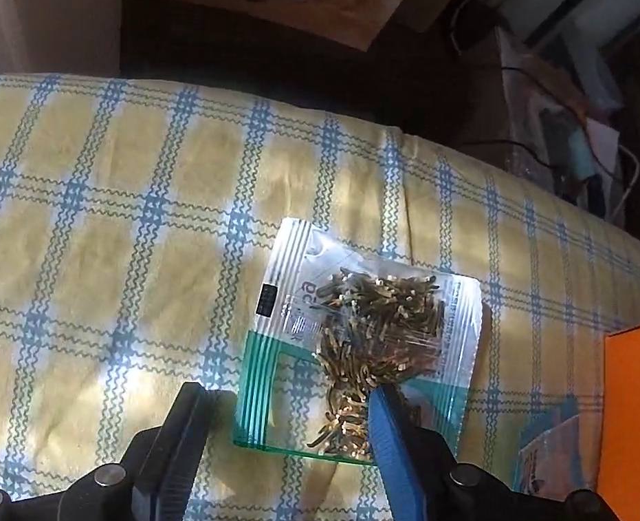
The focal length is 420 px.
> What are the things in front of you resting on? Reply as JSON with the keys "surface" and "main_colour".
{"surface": "cloth", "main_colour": "yellow"}
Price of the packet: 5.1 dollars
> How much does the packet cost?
5.1 dollars
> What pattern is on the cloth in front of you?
It has a checked pattern made of crossing blue wavy lines on a yellow background.
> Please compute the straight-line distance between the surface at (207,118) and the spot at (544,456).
Around 20.4 centimeters
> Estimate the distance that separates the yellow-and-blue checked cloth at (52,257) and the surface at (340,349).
Around 9.9 centimeters
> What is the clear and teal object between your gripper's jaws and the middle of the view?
It is a plastic packet holding many small, dark brown, stick-like dried pieces.
